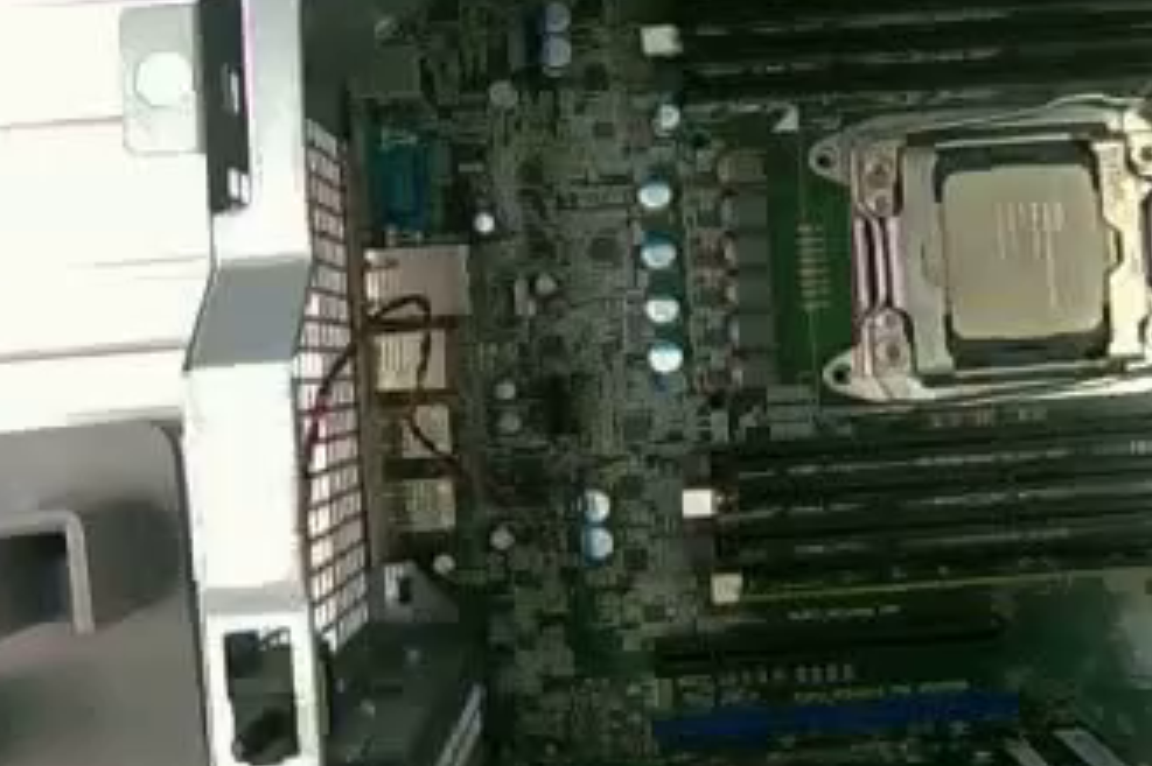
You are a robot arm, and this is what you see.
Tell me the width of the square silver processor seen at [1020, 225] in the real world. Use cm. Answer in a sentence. For the square silver processor seen at [1020, 225], the width is 4.0cm.
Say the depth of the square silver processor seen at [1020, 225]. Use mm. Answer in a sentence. The square silver processor seen at [1020, 225] has a depth from the camera of 352mm.
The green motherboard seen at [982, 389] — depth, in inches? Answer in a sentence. The green motherboard seen at [982, 389] lies at roughly 14.0in from the camera.
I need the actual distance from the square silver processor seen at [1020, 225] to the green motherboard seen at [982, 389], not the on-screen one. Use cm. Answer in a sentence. The green motherboard seen at [982, 389] lies at a distance from the square silver processor seen at [1020, 225] of about 4.3cm.
